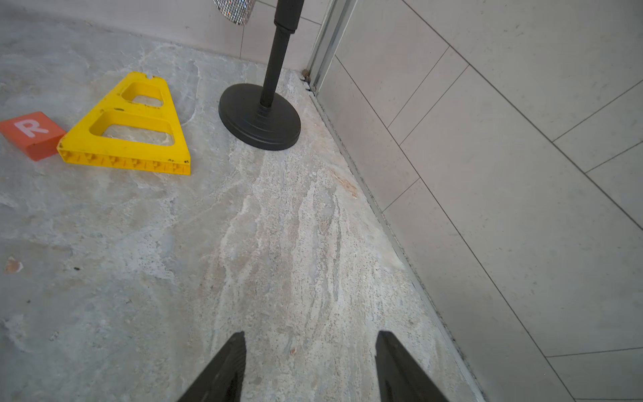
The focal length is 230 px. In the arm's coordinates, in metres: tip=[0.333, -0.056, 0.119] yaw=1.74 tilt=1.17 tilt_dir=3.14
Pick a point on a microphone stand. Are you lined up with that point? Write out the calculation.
Microphone stand: pixel (259, 118)
Where the gripper would land if lowered straight down: (259, 371)
Offset right in the picture ≈ -0.047 m
Offset up in the picture ≈ 0.285 m
Picture right, in the arm's axes = (cos(yaw), sin(yaw)) = (cos(1.74), sin(1.74)) = (-0.168, 0.986)
Picture up, in the arm's axes = (-sin(yaw), cos(yaw)) = (-0.986, -0.168)
Move = offset right × picture right + offset up × picture up = -0.047 × (-0.168, 0.986) + 0.285 × (-0.986, -0.168) = (-0.273, -0.094) m
New position = tip + move = (0.333, -0.056) + (-0.273, -0.094) = (0.060, -0.150) m
Distance to move = √((-0.273)² + (-0.094)²) = 0.289 m
Lined up (within 0.02 m)? 0.289 ≥ 0.02, so no
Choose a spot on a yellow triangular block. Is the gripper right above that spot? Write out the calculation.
Yellow triangular block: pixel (129, 129)
Where the gripper would land if lowered straight down: (259, 371)
Offset right in the picture ≈ -0.175 m
Offset up in the picture ≈ 0.200 m
Picture right, in the arm's axes = (cos(yaw), sin(yaw)) = (cos(1.74), sin(1.74)) = (-0.168, 0.986)
Picture up, in the arm's axes = (-sin(yaw), cos(yaw)) = (-0.986, -0.168)
Move = offset right × picture right + offset up × picture up = -0.175 × (-0.168, 0.986) + 0.200 × (-0.986, -0.168) = (-0.168, -0.206) m
New position = tip + move = (0.333, -0.056) + (-0.168, -0.206) = (0.165, -0.262) m
Distance to move = √((-0.168)² + (-0.206)²) = 0.266 m
Lined up (within 0.02 m)? 0.266 ≥ 0.02, so no
